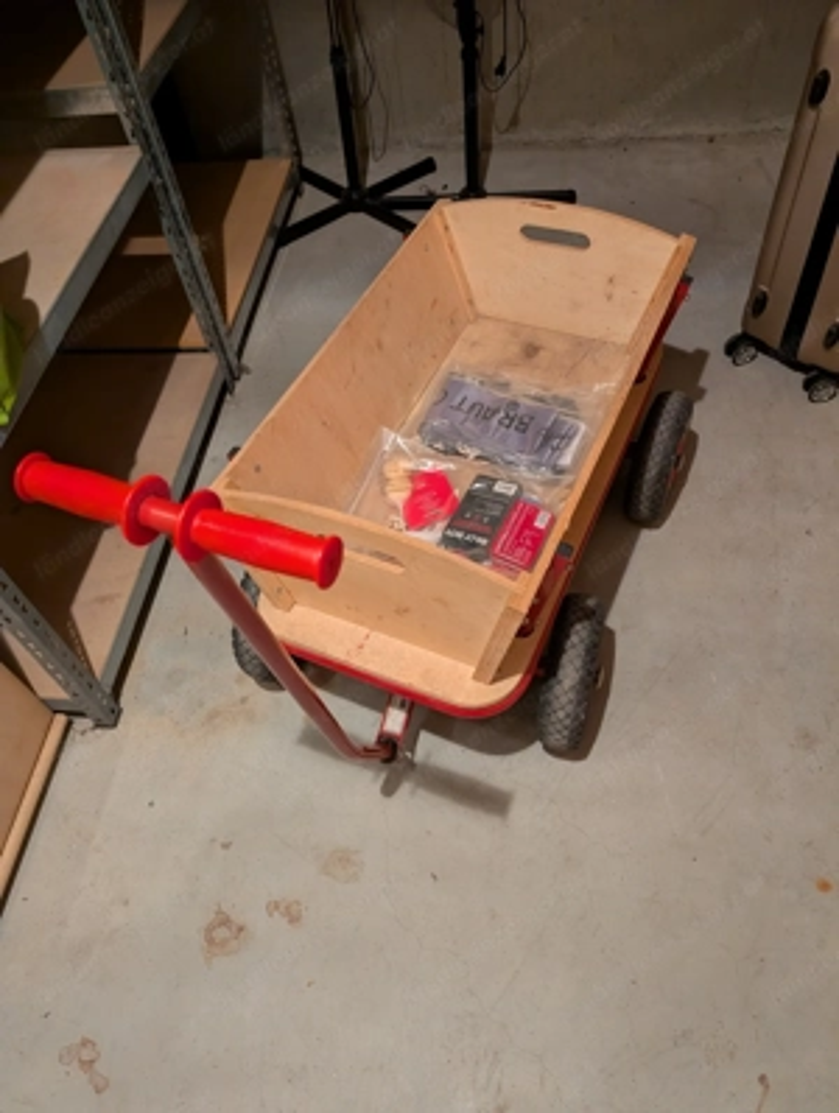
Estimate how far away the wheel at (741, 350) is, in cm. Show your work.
Endpoints: (731, 336), (751, 362)
Actual size ≈ 7.9 cm
Size in the image = √((751 − 731)² + (362 − 336)²) = 33 px
Focal length ≈ 770 px
Depth = focal length × actual size ÷ size in the image = 770 × 7.9 ÷ 33 = 184.3 cm
